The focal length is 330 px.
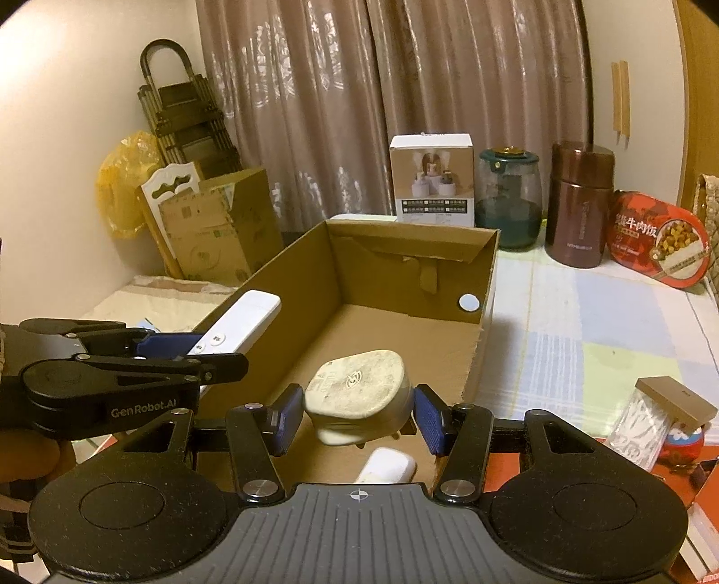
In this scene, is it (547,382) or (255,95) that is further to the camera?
(255,95)

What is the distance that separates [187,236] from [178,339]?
3.872 feet

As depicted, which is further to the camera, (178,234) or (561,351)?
(178,234)

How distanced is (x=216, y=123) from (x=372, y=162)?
947mm

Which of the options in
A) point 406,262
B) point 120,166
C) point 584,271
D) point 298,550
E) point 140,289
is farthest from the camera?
point 140,289

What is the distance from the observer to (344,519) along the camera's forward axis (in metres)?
0.050

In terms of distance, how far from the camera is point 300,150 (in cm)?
147.6

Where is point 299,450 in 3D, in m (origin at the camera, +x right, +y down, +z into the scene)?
(-0.057, 0.132, 0.289)

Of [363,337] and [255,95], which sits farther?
[255,95]

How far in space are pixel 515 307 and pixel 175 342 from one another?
0.397 m

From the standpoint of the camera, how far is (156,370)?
129 mm

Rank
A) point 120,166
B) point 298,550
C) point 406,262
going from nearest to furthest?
1. point 298,550
2. point 406,262
3. point 120,166

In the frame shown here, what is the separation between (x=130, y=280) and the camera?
4.472 ft

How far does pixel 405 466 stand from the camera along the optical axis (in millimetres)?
231

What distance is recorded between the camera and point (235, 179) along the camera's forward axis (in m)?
1.115

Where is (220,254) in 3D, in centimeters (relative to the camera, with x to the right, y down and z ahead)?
(-52.9, -20.7, 116.9)

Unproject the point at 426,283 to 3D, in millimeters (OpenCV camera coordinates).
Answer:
(77, -31, 388)

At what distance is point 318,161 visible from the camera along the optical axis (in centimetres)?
150.6

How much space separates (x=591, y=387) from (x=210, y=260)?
1270 millimetres

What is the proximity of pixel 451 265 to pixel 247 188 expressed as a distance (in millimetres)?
983

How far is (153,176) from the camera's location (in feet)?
3.684

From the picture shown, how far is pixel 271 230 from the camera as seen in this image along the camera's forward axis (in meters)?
1.282

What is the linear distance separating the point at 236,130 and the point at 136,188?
71.6 cm
